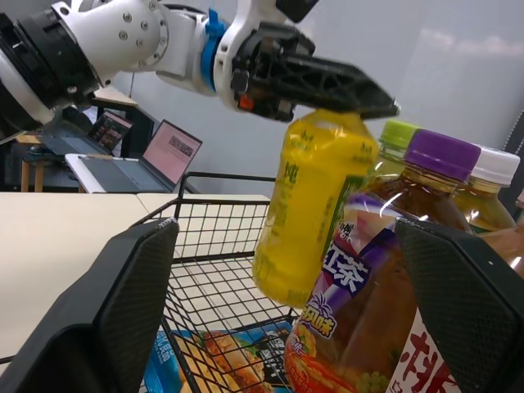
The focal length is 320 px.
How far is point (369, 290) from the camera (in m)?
0.142
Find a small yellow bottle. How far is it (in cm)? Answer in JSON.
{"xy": [330, 149], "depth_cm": 18.7}
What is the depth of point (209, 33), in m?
0.239
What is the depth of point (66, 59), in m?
0.228
